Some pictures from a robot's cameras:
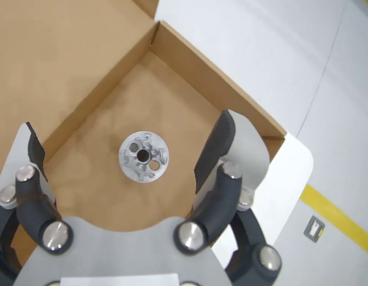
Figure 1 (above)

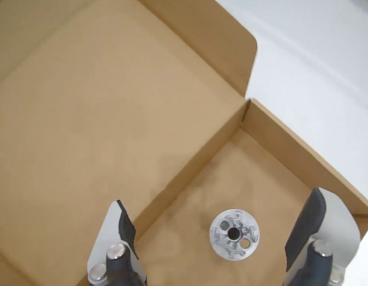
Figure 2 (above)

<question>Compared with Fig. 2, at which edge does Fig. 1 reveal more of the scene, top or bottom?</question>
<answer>bottom</answer>
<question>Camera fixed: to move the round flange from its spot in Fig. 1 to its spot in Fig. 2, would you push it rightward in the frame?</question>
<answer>yes</answer>
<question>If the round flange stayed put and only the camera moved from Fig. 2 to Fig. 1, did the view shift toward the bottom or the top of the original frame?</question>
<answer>the bottom</answer>
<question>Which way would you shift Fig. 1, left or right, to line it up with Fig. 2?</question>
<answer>right</answer>
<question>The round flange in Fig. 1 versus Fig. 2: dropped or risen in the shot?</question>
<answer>risen</answer>
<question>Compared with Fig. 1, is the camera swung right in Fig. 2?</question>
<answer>no</answer>
